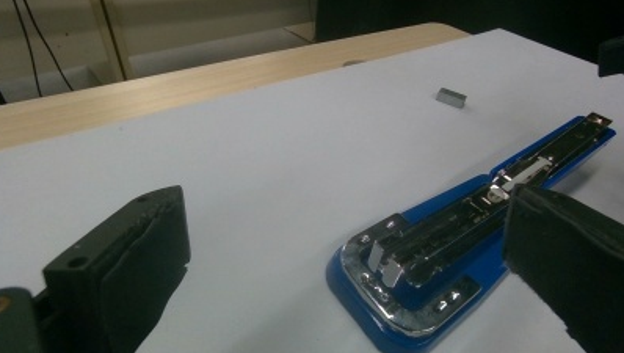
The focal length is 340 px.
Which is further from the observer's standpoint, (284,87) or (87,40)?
(87,40)

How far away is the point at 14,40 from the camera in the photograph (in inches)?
37.15

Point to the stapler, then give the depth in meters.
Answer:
(449, 225), 0.154 meters

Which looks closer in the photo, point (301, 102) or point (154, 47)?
point (301, 102)

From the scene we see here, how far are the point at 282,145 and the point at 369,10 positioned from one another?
1.033 m

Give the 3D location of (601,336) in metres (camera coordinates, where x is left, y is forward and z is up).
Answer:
(-0.056, 0.066, -0.031)

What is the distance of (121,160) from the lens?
0.209 m

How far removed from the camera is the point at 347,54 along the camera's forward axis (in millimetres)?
421

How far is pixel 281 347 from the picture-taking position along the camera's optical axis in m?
0.138

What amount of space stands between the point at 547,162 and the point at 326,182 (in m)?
0.129

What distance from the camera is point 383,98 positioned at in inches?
11.83

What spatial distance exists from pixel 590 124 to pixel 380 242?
0.622 feet

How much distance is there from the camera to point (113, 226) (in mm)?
70

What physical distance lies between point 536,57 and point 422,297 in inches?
15.99

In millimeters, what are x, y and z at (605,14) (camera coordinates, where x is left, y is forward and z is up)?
(-567, 656, 312)

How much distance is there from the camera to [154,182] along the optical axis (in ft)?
0.649

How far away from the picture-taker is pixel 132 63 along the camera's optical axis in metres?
1.253

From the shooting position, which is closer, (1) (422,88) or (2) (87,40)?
(1) (422,88)
